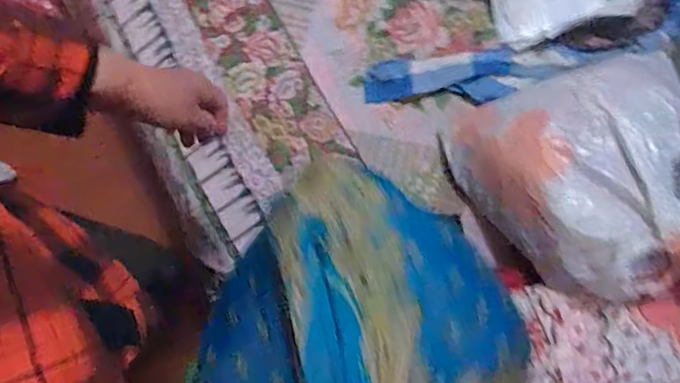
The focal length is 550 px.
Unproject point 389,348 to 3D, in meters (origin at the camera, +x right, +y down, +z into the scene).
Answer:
(0.032, 0.101, 0.361)

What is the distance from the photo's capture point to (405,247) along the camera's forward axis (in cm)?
40.4

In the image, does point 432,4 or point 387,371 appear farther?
point 432,4

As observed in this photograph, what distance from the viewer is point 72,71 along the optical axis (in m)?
0.413

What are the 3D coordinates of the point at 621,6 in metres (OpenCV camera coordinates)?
(0.448, -0.295, 0.892)

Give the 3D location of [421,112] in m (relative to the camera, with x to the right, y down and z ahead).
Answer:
(0.129, -0.127, 0.885)

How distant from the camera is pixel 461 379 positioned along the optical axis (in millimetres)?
382

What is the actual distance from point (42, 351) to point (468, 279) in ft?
0.976

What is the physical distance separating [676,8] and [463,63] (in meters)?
0.355

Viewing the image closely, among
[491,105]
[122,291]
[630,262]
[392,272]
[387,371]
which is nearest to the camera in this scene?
[387,371]

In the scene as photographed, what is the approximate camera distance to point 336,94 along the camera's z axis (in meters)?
0.886

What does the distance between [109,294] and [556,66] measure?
73.6 cm

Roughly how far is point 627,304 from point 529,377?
17.6 cm

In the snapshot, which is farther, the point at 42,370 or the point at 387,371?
the point at 387,371

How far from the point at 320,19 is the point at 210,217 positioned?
36.8 centimetres

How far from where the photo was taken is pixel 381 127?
88.7 centimetres

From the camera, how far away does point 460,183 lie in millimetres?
862

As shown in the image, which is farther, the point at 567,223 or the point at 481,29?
the point at 481,29

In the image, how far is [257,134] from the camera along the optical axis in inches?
34.66

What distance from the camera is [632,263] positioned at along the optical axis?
669mm

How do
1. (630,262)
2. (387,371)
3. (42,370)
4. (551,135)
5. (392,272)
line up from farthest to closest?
(551,135)
(630,262)
(392,272)
(387,371)
(42,370)

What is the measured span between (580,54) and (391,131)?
0.323 metres

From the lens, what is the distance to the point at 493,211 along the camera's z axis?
32.21 inches
